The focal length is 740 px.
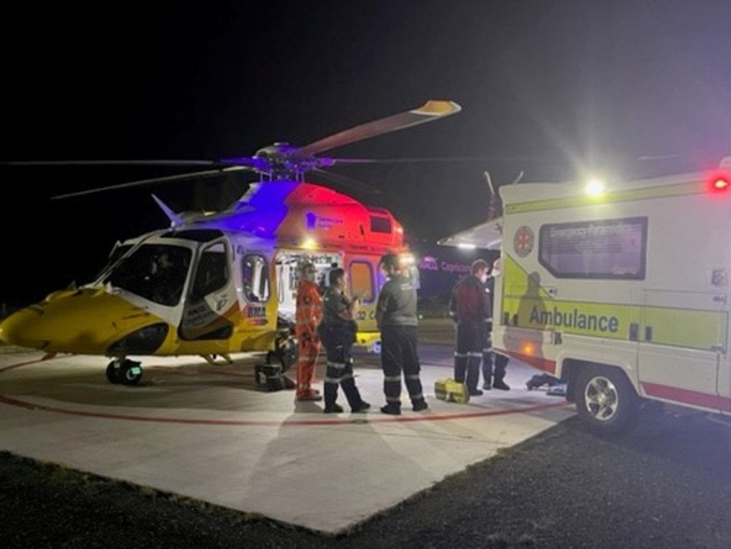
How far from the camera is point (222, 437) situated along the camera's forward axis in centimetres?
694

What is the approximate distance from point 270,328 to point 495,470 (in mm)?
5475

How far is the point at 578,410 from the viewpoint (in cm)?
756

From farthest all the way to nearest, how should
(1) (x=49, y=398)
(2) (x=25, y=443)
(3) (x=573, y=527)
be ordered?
(1) (x=49, y=398) > (2) (x=25, y=443) > (3) (x=573, y=527)

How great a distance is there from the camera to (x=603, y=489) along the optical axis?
5453 millimetres

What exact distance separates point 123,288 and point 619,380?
6.24 meters

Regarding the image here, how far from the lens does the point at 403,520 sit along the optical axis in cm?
474

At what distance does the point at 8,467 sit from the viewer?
5844 millimetres

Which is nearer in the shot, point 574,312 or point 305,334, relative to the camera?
point 574,312

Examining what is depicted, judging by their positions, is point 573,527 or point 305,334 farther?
point 305,334

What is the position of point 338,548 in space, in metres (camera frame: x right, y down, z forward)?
(-0.16, 1.58, 4.26)

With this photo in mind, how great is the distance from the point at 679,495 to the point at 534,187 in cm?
371

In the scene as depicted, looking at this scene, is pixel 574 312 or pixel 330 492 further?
pixel 574 312

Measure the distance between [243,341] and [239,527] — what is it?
5946mm

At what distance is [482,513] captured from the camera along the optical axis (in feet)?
16.0

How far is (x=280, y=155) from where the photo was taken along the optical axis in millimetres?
11469

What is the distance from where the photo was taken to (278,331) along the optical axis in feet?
35.5

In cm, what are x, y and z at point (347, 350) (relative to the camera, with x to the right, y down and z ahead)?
(-20, 84, 820)

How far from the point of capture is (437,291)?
43.5 meters

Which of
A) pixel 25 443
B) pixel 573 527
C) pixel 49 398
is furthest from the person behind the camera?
pixel 49 398

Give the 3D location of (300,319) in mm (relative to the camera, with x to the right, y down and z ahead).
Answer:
(-792, 545, 8977)

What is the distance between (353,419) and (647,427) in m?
3.03

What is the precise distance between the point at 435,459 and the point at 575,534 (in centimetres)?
179
